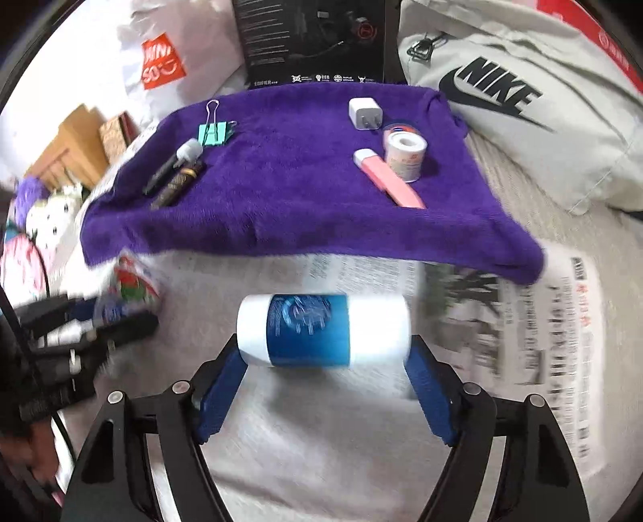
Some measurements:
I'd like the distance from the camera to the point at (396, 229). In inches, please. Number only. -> 4.9
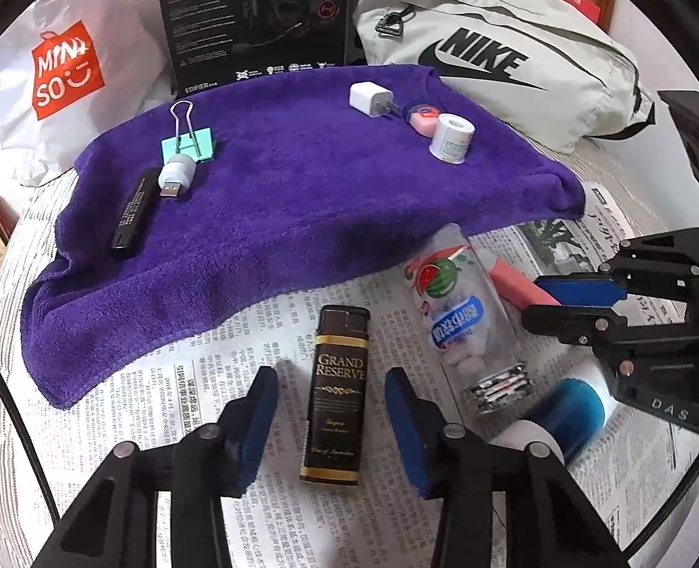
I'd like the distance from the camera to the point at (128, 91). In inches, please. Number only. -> 7.7
